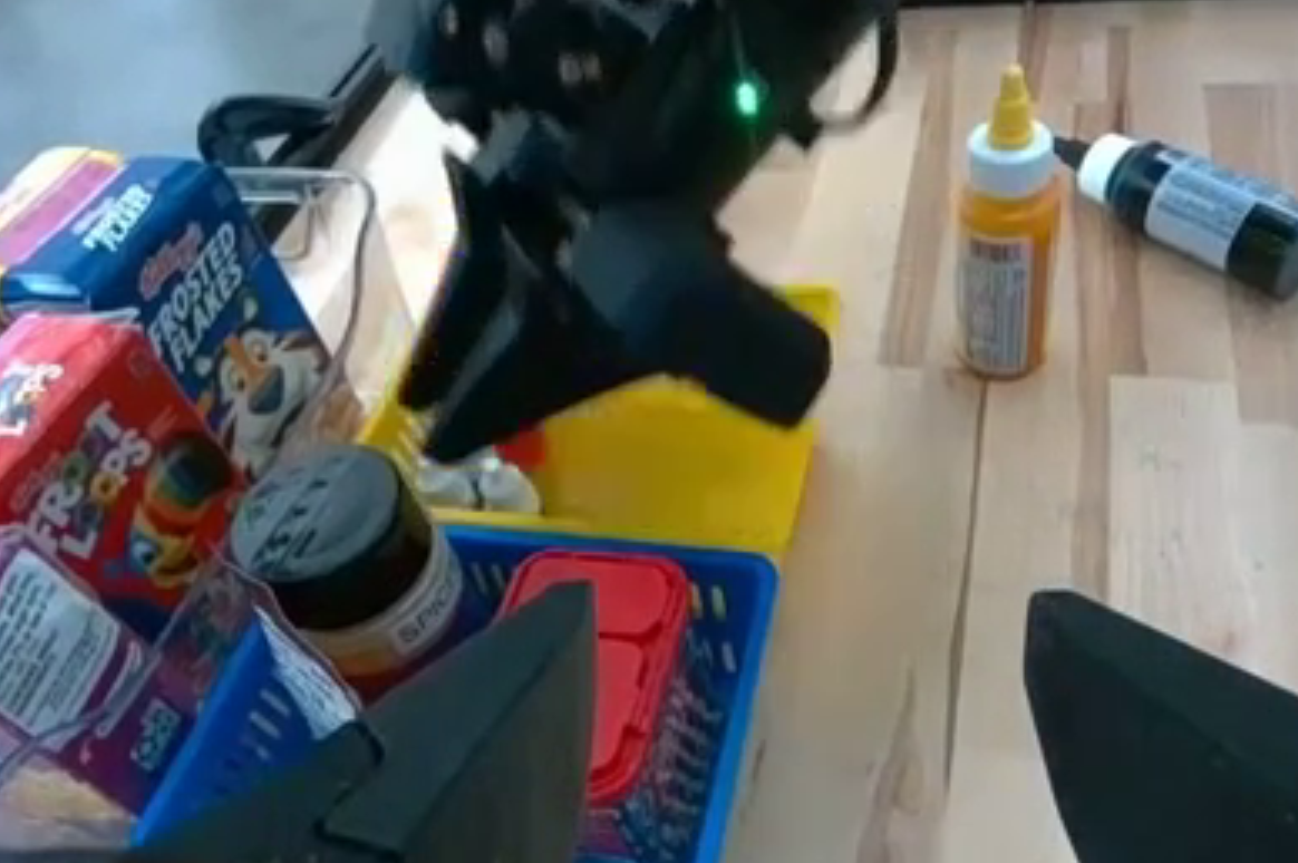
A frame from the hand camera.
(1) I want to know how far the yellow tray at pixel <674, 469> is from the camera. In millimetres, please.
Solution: around 403 mm
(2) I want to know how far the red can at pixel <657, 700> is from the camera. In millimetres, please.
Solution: around 254 mm
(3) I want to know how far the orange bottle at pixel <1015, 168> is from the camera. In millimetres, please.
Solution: around 342 mm
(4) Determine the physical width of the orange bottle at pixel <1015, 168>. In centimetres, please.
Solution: around 3 cm
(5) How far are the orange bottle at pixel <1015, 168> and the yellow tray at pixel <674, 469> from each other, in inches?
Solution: around 6 in
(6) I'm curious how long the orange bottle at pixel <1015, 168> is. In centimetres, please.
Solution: around 11 cm
